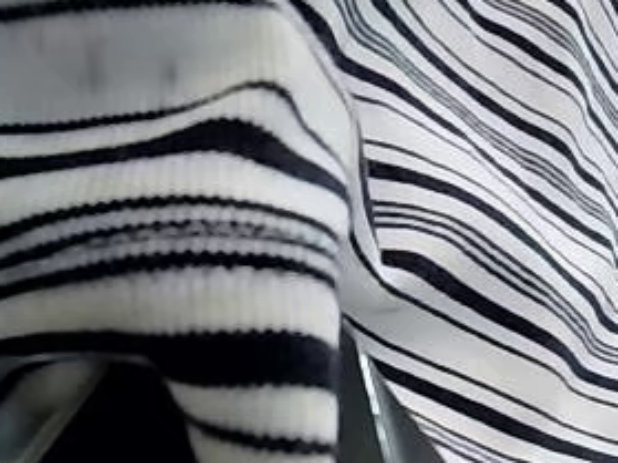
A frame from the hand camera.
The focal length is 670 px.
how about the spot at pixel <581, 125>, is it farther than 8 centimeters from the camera yes
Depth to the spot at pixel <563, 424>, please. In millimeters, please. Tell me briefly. The range from the camera to the spot at pixel <563, 424> is 152 millimeters.
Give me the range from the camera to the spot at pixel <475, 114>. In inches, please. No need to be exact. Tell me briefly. The distance from the camera to the spot at pixel <475, 114> is 6 inches.
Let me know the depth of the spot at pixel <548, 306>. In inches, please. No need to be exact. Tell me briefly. The z-distance from the camera to the spot at pixel <548, 306> is 6 inches.
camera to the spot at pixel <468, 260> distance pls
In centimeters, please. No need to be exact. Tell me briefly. The camera sees the spot at pixel <468, 260> at a depth of 13 centimeters.
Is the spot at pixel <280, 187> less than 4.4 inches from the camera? yes
